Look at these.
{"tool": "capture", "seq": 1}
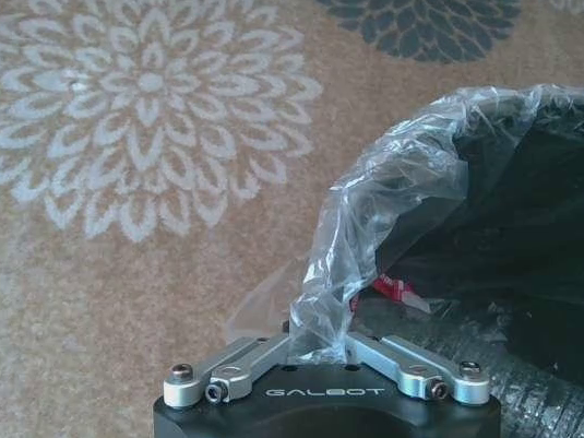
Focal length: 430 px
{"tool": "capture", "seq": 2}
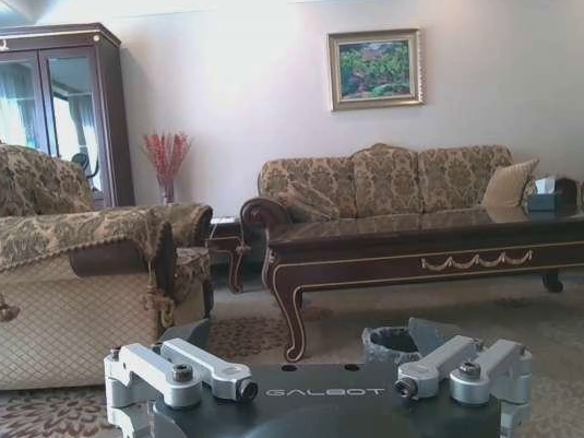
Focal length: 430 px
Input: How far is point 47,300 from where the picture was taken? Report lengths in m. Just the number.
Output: 1.488
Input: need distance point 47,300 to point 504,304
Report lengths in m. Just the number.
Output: 2.163
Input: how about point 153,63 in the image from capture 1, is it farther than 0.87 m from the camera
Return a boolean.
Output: false
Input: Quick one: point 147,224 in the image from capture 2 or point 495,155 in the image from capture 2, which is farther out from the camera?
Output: point 495,155 in the image from capture 2
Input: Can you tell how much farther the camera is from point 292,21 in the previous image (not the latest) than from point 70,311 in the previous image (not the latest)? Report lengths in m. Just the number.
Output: 0.207
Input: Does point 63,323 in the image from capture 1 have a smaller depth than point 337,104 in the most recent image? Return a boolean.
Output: true
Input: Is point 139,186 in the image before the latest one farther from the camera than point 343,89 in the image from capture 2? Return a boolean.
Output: false
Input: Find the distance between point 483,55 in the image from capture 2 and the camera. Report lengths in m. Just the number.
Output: 3.705
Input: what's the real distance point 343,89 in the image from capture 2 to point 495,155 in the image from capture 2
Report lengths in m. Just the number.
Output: 1.363
